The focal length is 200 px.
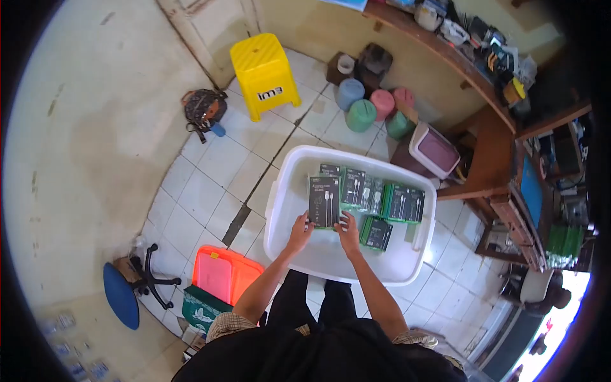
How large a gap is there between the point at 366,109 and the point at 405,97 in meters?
0.300

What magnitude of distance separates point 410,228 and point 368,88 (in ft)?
2.706

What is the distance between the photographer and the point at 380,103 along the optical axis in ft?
3.491

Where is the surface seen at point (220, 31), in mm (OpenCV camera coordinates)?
(-497, -914, 830)

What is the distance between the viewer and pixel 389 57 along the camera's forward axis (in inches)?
34.80

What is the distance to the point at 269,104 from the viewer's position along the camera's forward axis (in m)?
1.106

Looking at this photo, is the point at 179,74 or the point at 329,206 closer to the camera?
the point at 329,206

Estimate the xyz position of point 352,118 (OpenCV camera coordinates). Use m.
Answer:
(0.281, -0.377, 1.058)

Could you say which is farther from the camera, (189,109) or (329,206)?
(189,109)

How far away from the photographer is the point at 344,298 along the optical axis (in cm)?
63.9

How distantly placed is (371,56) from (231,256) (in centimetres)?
141.9

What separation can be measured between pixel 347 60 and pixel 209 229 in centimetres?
136.8

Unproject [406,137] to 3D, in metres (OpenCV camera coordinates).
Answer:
(0.633, -0.287, 1.059)

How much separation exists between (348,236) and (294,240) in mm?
144

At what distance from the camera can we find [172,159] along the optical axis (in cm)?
115.5

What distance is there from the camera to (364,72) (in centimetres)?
98.5

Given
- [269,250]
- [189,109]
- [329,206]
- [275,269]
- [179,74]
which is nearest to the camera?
[275,269]

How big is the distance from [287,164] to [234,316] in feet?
1.973

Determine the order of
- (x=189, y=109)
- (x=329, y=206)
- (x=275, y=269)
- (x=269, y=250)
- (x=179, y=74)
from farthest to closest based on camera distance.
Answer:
(x=189, y=109), (x=179, y=74), (x=269, y=250), (x=329, y=206), (x=275, y=269)

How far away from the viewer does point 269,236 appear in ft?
2.457

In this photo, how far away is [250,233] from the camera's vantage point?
3.719ft

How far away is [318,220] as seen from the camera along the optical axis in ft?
1.856
